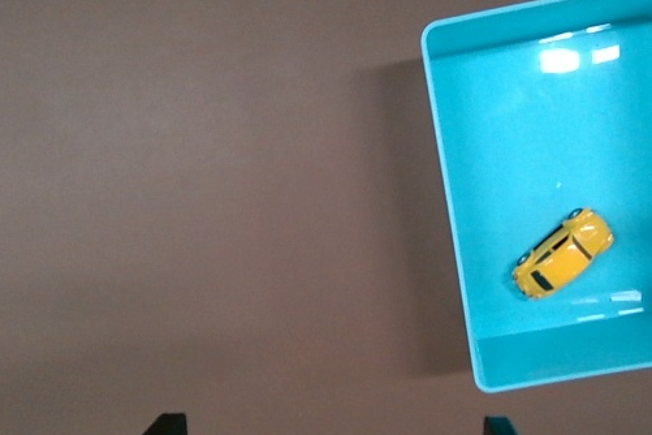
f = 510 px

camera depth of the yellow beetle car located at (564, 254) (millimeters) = 498
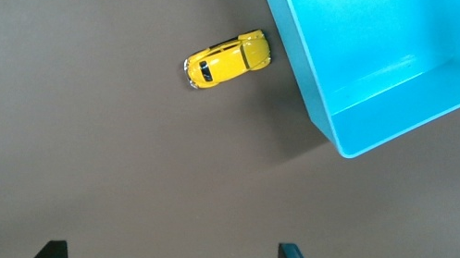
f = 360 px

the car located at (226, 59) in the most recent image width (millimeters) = 45
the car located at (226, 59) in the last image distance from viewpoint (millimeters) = 438
